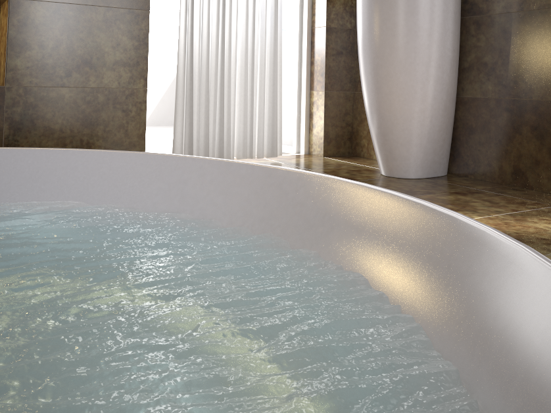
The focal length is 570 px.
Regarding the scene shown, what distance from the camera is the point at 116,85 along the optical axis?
8.05 ft

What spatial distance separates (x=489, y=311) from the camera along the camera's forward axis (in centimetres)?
70

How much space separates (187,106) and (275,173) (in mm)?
1406

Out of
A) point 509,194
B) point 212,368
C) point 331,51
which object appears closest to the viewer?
point 212,368

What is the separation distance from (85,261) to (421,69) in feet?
5.57

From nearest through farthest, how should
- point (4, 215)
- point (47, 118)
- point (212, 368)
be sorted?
point (212, 368) → point (4, 215) → point (47, 118)

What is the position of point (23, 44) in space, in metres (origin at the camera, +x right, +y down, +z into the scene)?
(-1.03, -0.64, 2.22)

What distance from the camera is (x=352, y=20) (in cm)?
305

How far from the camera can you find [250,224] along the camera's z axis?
1.26m

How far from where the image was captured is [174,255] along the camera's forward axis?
3.49 feet

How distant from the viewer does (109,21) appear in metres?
2.37

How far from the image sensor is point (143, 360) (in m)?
0.70

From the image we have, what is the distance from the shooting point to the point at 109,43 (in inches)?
94.3

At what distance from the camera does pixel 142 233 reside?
1.20 meters

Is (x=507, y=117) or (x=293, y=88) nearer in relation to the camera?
(x=507, y=117)

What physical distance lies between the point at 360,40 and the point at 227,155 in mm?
838

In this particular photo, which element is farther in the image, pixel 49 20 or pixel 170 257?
pixel 49 20

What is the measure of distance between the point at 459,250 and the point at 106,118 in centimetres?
197

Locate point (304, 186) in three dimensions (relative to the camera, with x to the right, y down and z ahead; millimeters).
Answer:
(61, -42, 1212)

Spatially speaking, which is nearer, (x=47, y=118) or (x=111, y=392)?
(x=111, y=392)

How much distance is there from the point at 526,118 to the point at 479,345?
183cm

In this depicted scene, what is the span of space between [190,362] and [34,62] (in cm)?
195

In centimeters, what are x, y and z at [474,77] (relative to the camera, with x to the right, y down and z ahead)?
(87, -56, 245)
